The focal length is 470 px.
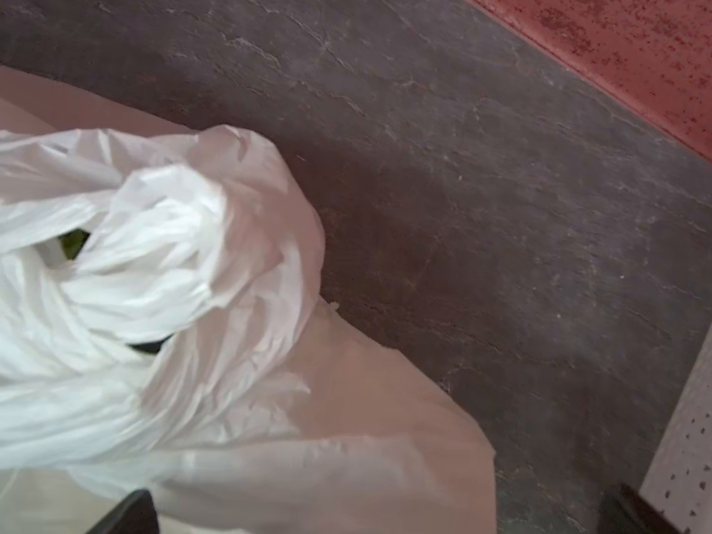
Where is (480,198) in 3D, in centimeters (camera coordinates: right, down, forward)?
(9.0, -4.6, 33.7)

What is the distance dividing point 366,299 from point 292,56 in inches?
7.26

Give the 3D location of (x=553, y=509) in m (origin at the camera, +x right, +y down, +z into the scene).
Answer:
(0.113, 0.128, 0.269)

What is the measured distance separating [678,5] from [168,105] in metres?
0.38

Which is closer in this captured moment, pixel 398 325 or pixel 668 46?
pixel 398 325

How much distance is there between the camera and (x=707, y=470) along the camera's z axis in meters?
0.20

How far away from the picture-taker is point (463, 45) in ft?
1.27

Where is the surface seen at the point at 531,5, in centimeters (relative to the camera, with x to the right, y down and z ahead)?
(15.5, -21.5, 40.6)

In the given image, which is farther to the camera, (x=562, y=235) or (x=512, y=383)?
(x=562, y=235)

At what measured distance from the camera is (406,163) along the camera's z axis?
0.34 meters

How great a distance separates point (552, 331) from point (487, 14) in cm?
26.5

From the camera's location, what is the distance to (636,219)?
354 millimetres

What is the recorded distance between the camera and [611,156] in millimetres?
371

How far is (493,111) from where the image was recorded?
36.8 cm

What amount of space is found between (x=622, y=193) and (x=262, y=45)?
29.6cm

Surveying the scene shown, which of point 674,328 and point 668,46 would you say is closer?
point 674,328

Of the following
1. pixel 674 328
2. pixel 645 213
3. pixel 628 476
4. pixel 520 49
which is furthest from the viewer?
pixel 520 49

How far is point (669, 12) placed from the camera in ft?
1.14

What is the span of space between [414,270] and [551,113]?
0.18 m

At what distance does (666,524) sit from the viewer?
0.08 metres

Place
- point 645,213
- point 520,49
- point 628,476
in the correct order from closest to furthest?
1. point 628,476
2. point 645,213
3. point 520,49

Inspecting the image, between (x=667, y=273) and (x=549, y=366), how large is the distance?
0.13m

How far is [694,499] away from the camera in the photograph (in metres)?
0.20
